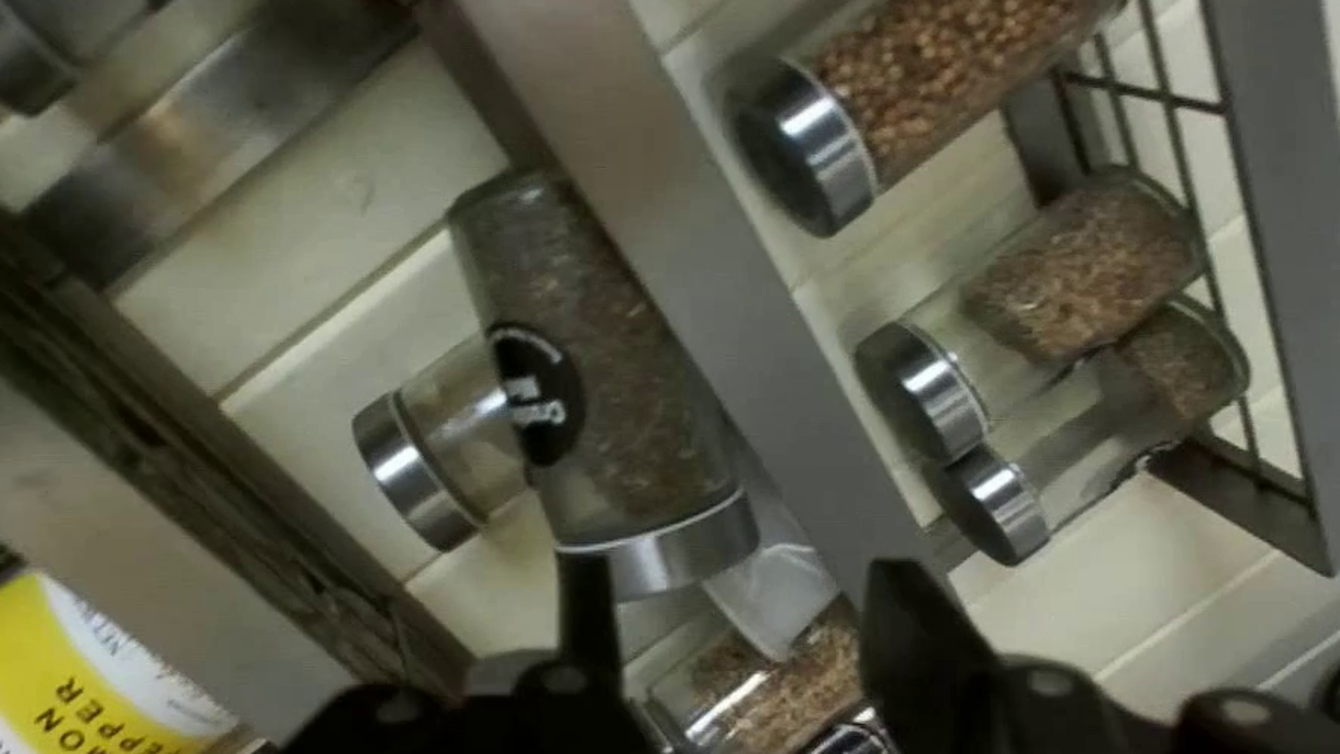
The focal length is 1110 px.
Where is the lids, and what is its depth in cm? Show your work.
Pixel: (827, 147)
Opposite edges: (753, 69), (853, 220)
Span in the image = √((853 − 753)² + (220 − 69)²) = 181 px
Physical span ≈ 4.3 cm
Depth = focal length × physical span ÷ span in the image = 1110 × 4.3 ÷ 181 = 26.4 cm
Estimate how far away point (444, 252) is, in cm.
28.7
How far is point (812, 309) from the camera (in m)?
0.331
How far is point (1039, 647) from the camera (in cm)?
44.5
